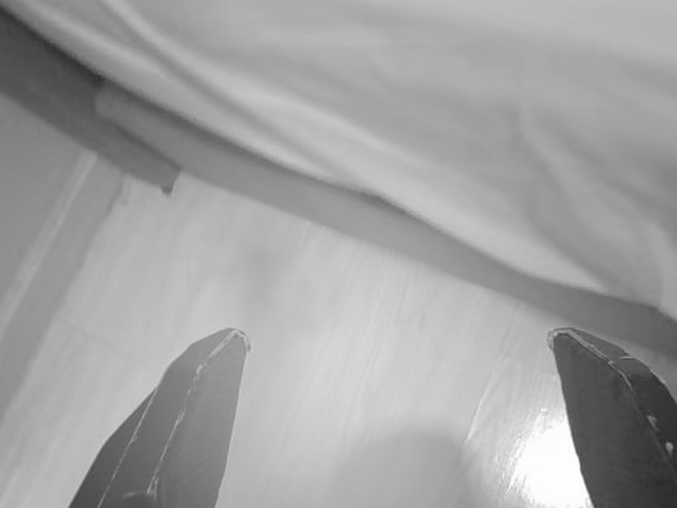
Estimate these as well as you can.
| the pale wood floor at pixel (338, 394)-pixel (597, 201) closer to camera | Pixel (597, 201). |
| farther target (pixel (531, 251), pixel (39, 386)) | Pixel (39, 386). |
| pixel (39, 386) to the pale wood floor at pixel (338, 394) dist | 41.0 cm. |
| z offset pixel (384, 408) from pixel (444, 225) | 26.6 cm. |
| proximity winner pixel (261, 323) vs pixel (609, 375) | Pixel (609, 375). |
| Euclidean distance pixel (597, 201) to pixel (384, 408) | 41.6 cm. |
